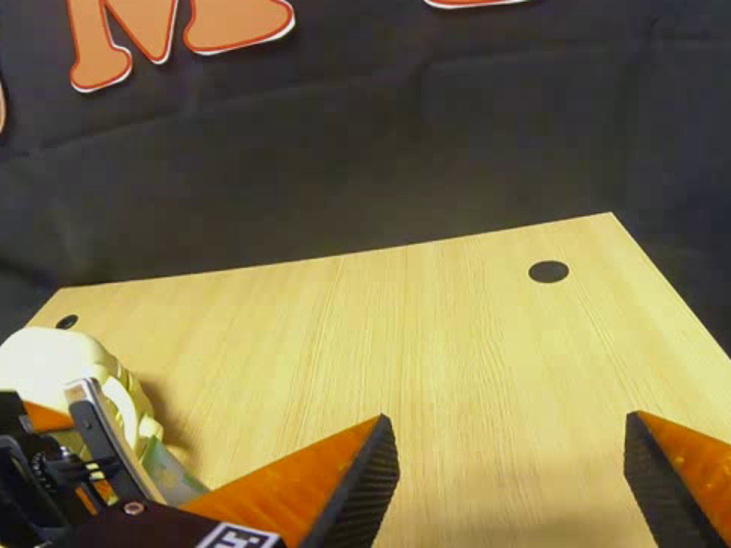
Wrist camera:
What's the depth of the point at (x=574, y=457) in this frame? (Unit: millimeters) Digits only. 375
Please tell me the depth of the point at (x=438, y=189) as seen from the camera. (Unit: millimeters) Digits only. 696
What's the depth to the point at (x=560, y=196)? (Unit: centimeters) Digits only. 69
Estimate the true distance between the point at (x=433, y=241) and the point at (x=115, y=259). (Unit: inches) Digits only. 24
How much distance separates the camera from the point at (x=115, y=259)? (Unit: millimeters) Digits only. 848
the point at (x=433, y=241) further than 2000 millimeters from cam Nope.
